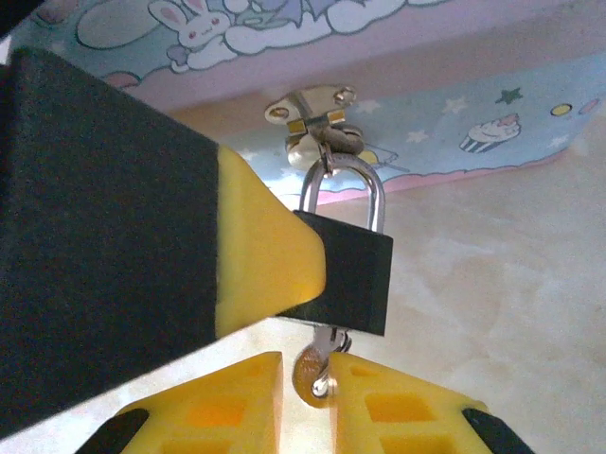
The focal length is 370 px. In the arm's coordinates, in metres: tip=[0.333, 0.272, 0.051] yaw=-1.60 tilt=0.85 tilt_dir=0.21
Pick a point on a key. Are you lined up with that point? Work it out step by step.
Key: pixel (317, 371)
Where the gripper would land, going straight down: (309, 371)
Error right in the picture ≈ 0.002 m
Error up in the picture ≈ 0.000 m
Picture right, in the arm's axes = (cos(yaw), sin(yaw)) = (cos(-1.60), sin(-1.60)) = (-0.029, -1.000)
Picture up, in the arm's axes = (-sin(yaw), cos(yaw)) = (1.000, -0.029)
Move = error right * picture right + error up * picture up = 0.002 * (-0.029, -1.000) + 0.000 * (1.000, -0.029) = (0.000, -0.002) m
Goal = tip + move = (0.333, 0.272) + (0.000, -0.002) = (0.333, 0.270) m
Length of the move = sqrt(0.000^2 + (-0.002)^2) = 0.002 m
Lined up (within 0.02 m)? 0.002 < 0.02, so yes
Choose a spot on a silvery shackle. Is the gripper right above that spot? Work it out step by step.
Silvery shackle: pixel (377, 194)
Where the gripper would land, going straight down: (309, 371)
Error right in the picture ≈ 0.021 m
Error up in the picture ≈ 0.051 m
Picture right, in the arm's axes = (cos(yaw), sin(yaw)) = (cos(-1.60), sin(-1.60)) = (-0.029, -1.000)
Picture up, in the arm's axes = (-sin(yaw), cos(yaw)) = (1.000, -0.029)
Move = error right * picture right + error up * picture up = 0.021 * (-0.029, -1.000) + 0.051 * (1.000, -0.029) = (0.050, -0.022) m
Goal = tip + move = (0.333, 0.272) + (0.050, -0.022) = (0.383, 0.250) m
Length of the move = sqrt(0.050^2 + (-0.022)^2) = 0.055 m
Lined up (within 0.02 m)? 0.055 >= 0.02, so no
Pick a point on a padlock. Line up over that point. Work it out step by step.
Padlock: pixel (351, 274)
Where the gripper would land, going straight down: (309, 371)
Error right in the picture ≈ 0.012 m
Error up in the picture ≈ 0.023 m
Picture right, in the arm's axes = (cos(yaw), sin(yaw)) = (cos(-1.60), sin(-1.60)) = (-0.029, -1.000)
Picture up, in the arm's axes = (-sin(yaw), cos(yaw)) = (1.000, -0.029)
Move = error right * picture right + error up * picture up = 0.012 * (-0.029, -1.000) + 0.023 * (1.000, -0.029) = (0.023, -0.013) m
Goal = tip + move = (0.333, 0.272) + (0.023, -0.013) = (0.356, 0.259) m
Length of the move = sqrt(0.023^2 + (-0.013)^2) = 0.026 m
Lined up before moving (within 0.02 m)? 0.026 >= 0.02, so no
